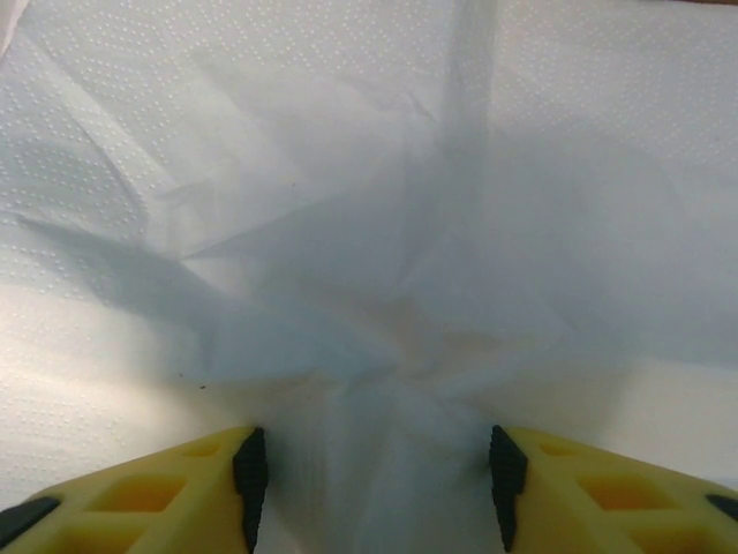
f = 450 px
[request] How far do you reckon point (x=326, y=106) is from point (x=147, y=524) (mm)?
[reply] They're about 81 mm apart.
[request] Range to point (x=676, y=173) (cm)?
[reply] That's 9.4 cm.
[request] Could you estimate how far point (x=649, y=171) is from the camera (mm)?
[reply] Somewhere near 95 mm.
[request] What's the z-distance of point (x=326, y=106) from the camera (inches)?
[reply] The camera is 3.8 in from point (x=326, y=106).
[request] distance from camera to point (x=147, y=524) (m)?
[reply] 0.059 m or so.
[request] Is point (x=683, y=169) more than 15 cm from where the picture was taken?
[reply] no
